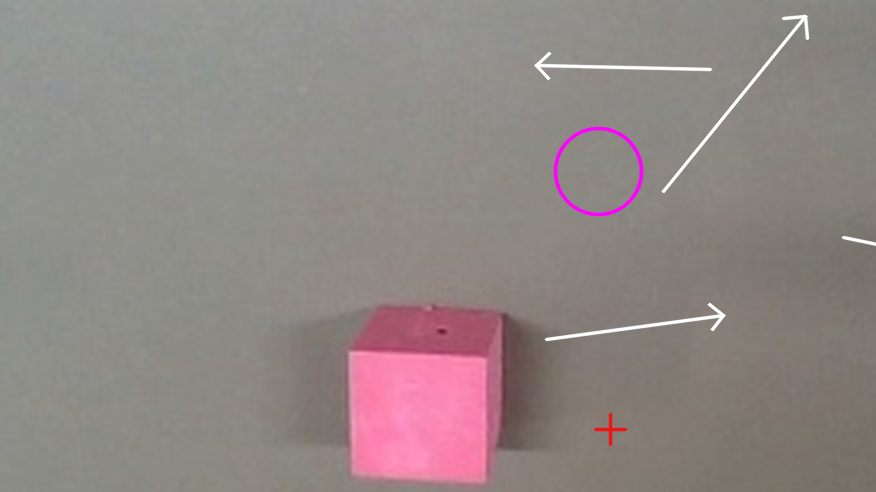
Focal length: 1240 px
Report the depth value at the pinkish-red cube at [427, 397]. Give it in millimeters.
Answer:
530 millimetres
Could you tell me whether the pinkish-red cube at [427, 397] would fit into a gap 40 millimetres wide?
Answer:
No
